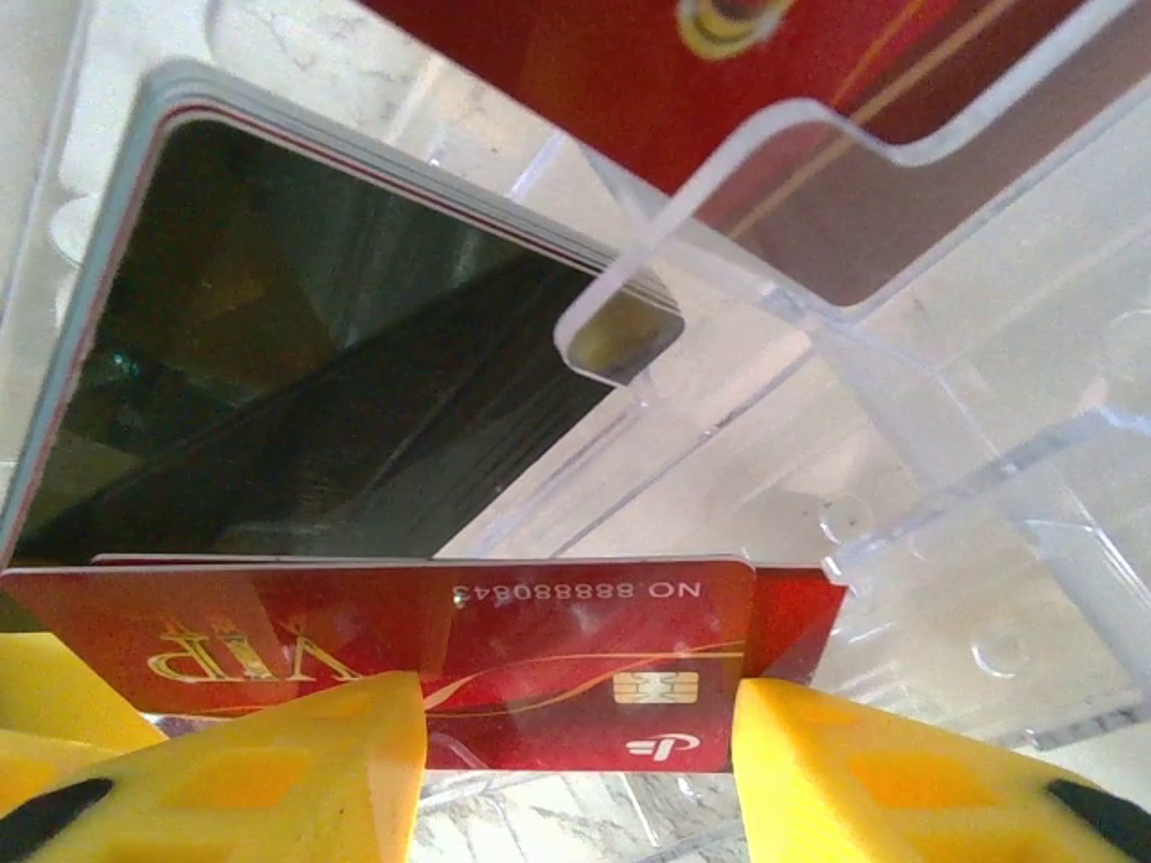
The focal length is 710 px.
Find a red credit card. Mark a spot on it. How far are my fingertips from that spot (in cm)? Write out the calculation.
Where the fingertips would meet: at (579, 710), depth ≈ 9.3 cm
Red credit card: at (558, 664), depth ≈ 8.7 cm
Forward = object depth - fingertip depth = 8.7 - 9.3 = -0.6 cm
Right of the fingertips ≈ -0.3 cm
Down from the fingertips ≈ -0.8 cm
Distance = sqrt(forward^2 + right^2 + down^2) = sqrt((-0.6)^2 + (-0.3)^2 + (-0.8)^2) = 1.0 cm
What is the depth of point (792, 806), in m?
0.070
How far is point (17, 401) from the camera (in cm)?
44.8
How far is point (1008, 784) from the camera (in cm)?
6.3
